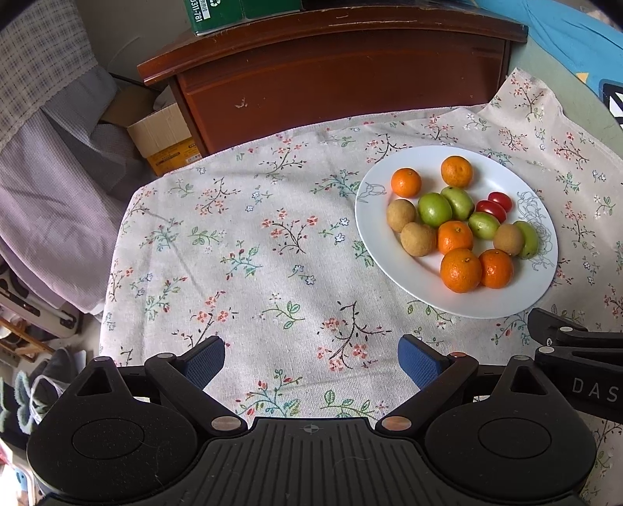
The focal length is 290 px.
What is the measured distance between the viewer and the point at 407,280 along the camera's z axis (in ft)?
0.687

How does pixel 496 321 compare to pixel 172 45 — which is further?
pixel 172 45

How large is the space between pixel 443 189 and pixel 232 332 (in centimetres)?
22.5

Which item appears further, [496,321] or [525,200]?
[525,200]

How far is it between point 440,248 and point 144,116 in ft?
1.898

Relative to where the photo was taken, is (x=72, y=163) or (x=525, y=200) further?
(x=72, y=163)

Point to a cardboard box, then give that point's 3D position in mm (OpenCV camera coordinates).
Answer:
[164,136], at (-250, -225, 409)

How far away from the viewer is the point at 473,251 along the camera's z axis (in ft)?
0.725

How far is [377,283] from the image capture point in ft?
0.745

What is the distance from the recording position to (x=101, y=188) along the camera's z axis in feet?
1.265

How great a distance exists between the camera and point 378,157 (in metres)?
0.307

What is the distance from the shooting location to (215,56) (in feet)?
0.743

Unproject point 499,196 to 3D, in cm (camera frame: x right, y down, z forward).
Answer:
(18.1, -7.0, 23.2)

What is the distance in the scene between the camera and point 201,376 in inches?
4.40

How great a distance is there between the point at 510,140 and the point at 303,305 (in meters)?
0.357

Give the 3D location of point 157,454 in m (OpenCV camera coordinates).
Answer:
(-0.032, 0.039, 0.045)

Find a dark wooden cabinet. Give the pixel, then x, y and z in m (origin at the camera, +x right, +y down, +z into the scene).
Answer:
[342, 86], at (0.036, -0.219, 0.298)

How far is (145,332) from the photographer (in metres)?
0.232

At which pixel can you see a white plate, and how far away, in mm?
(393, 268), 217 mm

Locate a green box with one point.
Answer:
(230, 13)

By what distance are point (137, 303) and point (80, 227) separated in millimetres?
308
